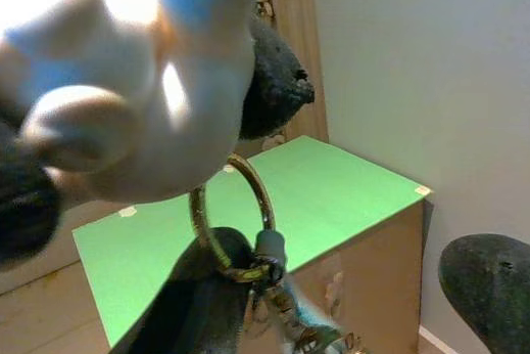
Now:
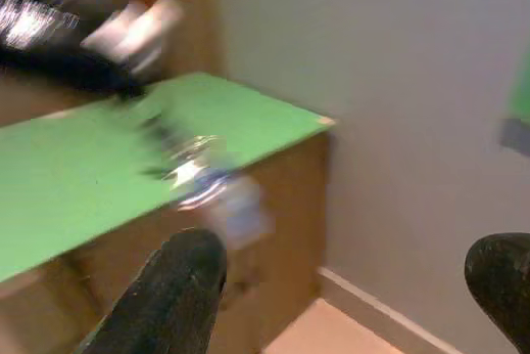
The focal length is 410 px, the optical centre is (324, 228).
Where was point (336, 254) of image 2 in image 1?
[435, 315]
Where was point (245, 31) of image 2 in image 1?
[347, 101]
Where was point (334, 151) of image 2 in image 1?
[433, 217]
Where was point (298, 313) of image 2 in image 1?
out of view
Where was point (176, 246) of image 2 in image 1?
on the gripper
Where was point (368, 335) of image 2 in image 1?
out of view
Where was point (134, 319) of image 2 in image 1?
on the gripper
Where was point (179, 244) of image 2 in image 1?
on the gripper
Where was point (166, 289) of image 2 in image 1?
on the gripper
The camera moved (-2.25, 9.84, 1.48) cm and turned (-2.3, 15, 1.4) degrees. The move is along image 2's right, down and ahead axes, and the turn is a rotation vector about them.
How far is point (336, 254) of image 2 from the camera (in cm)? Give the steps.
Same point in image 1: (435, 315)
Lens distortion: small
Without the rotation = (435, 315) rotated by (2.3, -15, -1.4) degrees = (326, 294)
Shift in y = 294 − 254 = 40 px
Pixels from centre = 294 − 228 = 66 px
Depth = (focal length × move down − pixels from centre × move ahead) ÷ shift = (410 × 9.84 − 66 × 1.48) ÷ 40 = (4034.4 − 97.68) ÷ 40 = 3936.72 ÷ 40 = 98.4 cm
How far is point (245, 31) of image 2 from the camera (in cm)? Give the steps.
Same point in image 1: (347, 101)
Lens distortion: small
Without the rotation = (347, 101) rotated by (2.3, -15, -1.4) degrees = (235, 81)
Shift in y = 81 − 31 = 50 px
Pixels from centre = 81 − 228 = -147 px
Depth = (focal length × move down − pixels from centre × move ahead) ÷ shift = (410 × 9.84 − (-147) × 1.48) ÷ 50 = (4034.4 − (-217.56)) ÷ 50 = 4251.96 ÷ 50 = 85.0 cm
